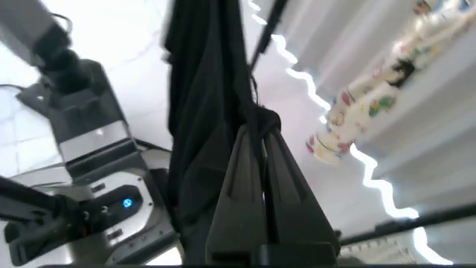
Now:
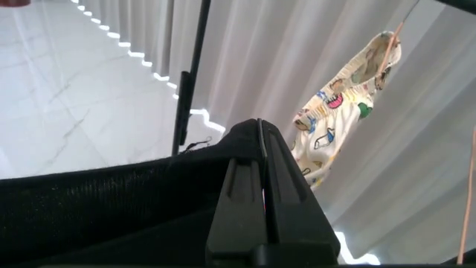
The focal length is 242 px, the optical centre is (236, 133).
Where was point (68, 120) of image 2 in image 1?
[156, 22]
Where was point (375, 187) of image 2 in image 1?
[449, 146]
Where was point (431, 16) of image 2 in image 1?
out of view
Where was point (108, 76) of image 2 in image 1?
out of view
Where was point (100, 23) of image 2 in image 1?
out of view
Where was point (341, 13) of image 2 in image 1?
out of view
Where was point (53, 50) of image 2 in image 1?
out of view
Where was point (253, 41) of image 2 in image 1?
out of view
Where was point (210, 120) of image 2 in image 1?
[285, 48]
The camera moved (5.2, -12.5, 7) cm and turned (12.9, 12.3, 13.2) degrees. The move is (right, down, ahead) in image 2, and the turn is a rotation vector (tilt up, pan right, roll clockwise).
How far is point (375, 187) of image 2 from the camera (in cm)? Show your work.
Same point in image 1: (449, 146)
Lens distortion: small
With the camera's turn undone = (449, 146) rotated by (-12.9, -12.3, -13.2) degrees = (376, 158)
Shift in y = 158 - 187 = -29 px
Pixels from centre = 158 - 133 = 25 px
Depth = (focal length × move down - pixels from centre × move ahead) / shift = (242 × (-12.5) - 25 × 7) / (-29) = (-3025 - 175) / (-29) = -3200 / (-29) = 110.3 cm
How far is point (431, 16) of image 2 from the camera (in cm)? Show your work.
Same point in image 1: out of view, so can't triangulate
Depth by eye ≈ 70.9 cm
